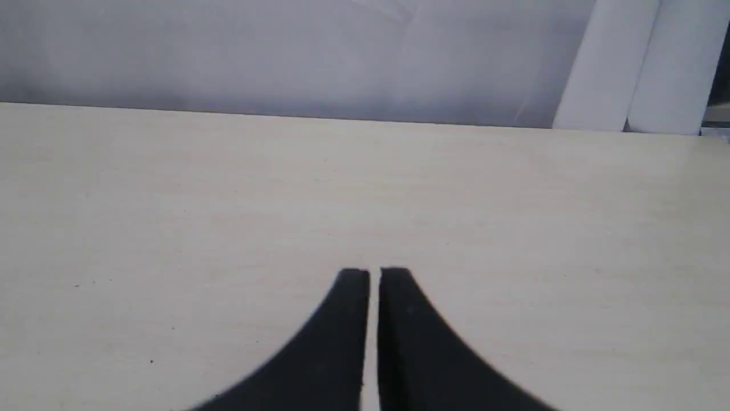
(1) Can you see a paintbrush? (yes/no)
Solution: No
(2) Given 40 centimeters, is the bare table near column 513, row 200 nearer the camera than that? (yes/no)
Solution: No
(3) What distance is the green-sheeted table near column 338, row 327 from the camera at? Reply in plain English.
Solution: I can't tell, because I don't see any green-sheeted table.
